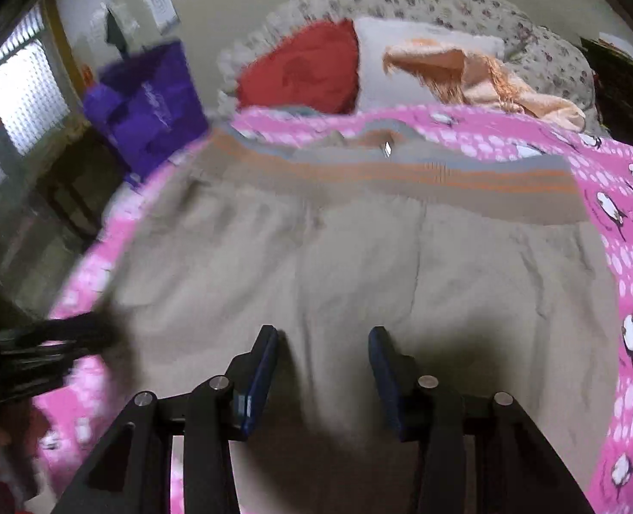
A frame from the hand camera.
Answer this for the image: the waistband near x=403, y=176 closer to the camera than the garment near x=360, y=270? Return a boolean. False
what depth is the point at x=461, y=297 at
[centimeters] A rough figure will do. About 12 centimeters.
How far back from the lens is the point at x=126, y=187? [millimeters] I'd estimate 614 millimeters.
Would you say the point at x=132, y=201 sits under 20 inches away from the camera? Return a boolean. True
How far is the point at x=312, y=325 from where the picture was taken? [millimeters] It's roughly 135 millimeters from the lens.
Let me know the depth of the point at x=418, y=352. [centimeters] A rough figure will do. The depth is 11 centimeters.
